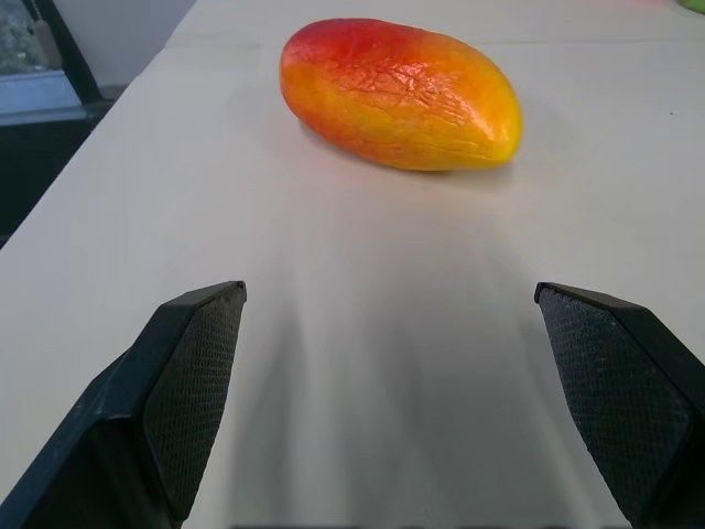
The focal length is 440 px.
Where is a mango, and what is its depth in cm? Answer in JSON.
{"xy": [399, 93], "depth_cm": 15.9}
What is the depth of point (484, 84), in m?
0.16
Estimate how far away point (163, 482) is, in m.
0.06
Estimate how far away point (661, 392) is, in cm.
6.2
